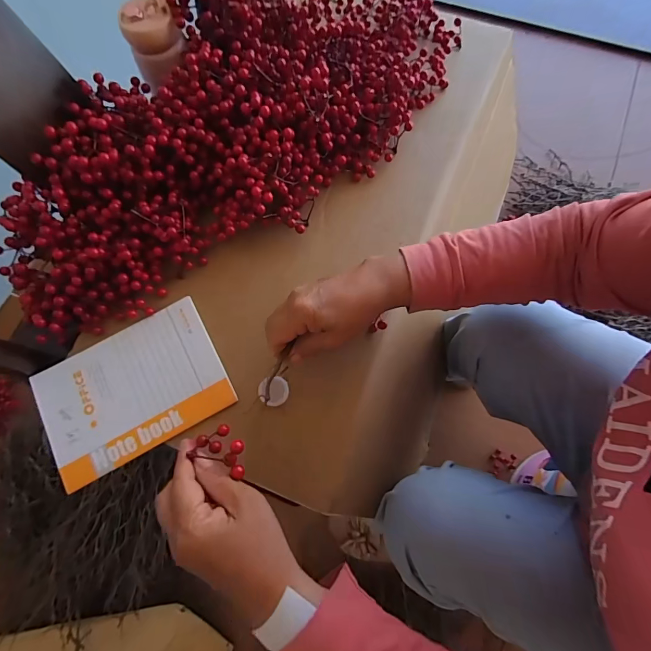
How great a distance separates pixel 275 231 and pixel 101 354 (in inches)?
9.86

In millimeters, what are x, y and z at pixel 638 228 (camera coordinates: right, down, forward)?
(229, -71, 270)

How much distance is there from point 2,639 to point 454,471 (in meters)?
0.84

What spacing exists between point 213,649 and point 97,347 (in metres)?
0.63

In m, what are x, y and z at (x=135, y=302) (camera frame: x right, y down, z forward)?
(-0.222, -0.027, 0.432)

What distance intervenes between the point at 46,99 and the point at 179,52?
6.13 inches

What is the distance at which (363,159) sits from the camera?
19.00 inches

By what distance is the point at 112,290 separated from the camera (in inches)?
16.81

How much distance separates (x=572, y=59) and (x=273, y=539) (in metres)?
1.49

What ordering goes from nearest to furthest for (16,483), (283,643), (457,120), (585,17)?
(283,643), (457,120), (16,483), (585,17)

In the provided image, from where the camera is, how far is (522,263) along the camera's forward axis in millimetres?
321

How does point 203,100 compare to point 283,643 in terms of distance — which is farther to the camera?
point 203,100

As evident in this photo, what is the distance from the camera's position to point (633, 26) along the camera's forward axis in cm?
131.4

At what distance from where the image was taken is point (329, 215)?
0.48 metres

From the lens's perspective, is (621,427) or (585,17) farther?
(585,17)

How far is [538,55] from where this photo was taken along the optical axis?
1118 millimetres

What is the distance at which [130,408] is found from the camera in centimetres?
41.1

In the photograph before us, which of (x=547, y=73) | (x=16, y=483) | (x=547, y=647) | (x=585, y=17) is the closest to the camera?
(x=547, y=647)

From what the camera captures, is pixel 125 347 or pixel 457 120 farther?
pixel 457 120

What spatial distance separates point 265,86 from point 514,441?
762mm

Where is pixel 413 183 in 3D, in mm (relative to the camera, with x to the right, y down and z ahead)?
(117, -188, 489)

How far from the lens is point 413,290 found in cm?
33.1

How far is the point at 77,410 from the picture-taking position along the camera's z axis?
0.41 meters
